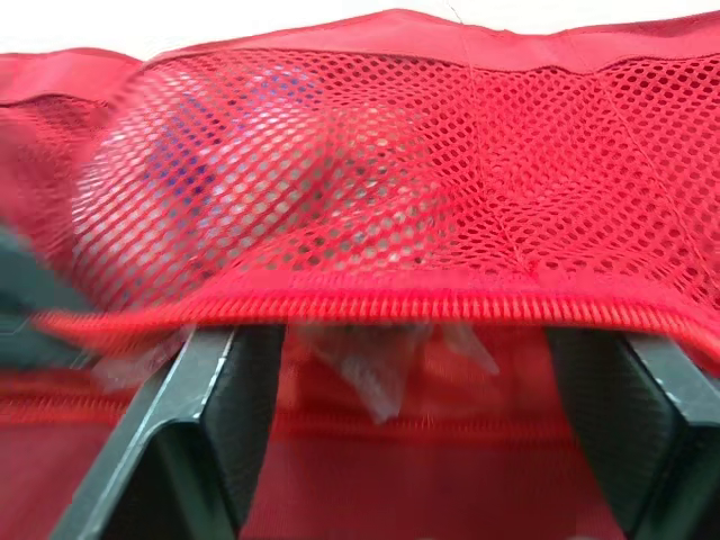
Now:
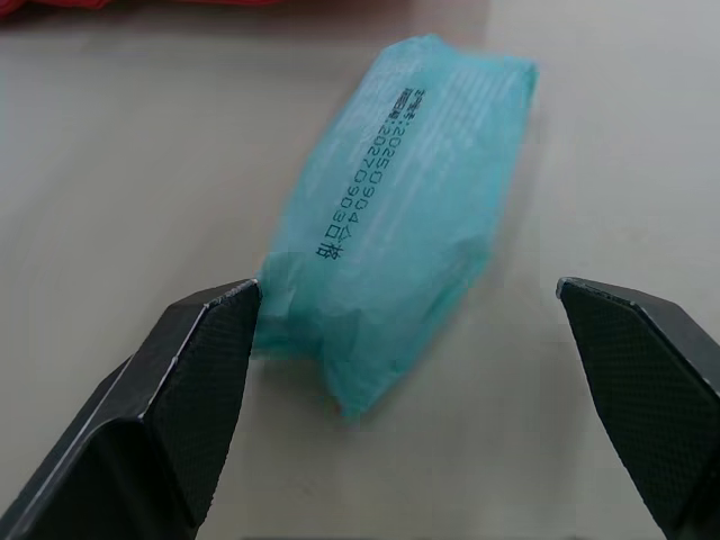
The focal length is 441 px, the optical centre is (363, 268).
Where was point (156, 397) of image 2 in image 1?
on the gripper
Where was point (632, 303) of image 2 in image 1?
on the gripper
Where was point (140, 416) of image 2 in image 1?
on the gripper
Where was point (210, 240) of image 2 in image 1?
out of view
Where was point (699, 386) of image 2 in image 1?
on the gripper
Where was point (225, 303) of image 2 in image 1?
on the gripper
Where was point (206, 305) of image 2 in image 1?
on the gripper
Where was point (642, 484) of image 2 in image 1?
on the gripper
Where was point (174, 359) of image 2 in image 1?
on the gripper
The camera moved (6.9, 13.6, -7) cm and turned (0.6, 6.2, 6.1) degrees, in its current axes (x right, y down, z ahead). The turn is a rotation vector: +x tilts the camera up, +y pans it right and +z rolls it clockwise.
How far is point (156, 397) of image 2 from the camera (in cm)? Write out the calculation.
Same point in image 1: it moves with the camera, so can't triangulate
Depth ≈ 5.8 cm
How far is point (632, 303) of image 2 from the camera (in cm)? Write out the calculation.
Same point in image 1: it moves with the camera, so can't triangulate
Depth ≈ 7.5 cm
